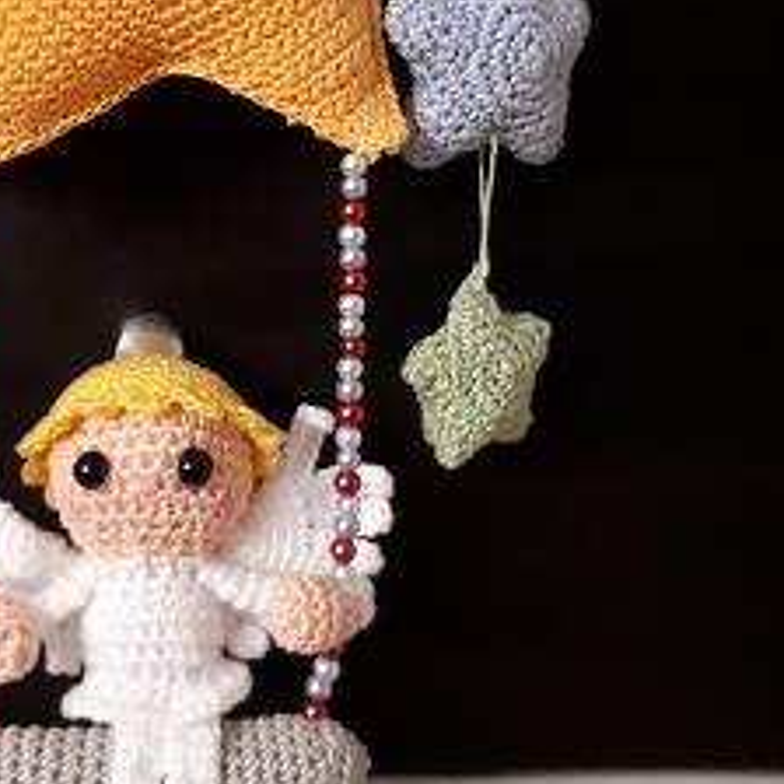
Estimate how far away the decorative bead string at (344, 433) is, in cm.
33.3
